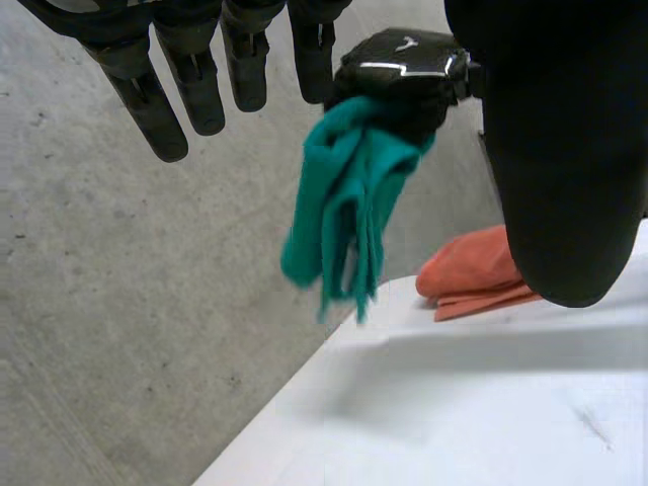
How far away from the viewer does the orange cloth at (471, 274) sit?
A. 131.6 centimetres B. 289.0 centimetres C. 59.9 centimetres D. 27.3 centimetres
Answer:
C
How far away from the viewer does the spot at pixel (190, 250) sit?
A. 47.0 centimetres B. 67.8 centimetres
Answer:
B
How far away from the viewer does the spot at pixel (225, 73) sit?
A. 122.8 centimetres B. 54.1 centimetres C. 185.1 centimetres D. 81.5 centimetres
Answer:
D
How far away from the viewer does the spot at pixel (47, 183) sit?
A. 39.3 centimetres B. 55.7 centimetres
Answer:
B
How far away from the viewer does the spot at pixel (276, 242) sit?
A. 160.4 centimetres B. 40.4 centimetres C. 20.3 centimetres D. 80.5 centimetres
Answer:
D
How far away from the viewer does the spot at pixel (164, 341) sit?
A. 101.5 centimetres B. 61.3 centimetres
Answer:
B
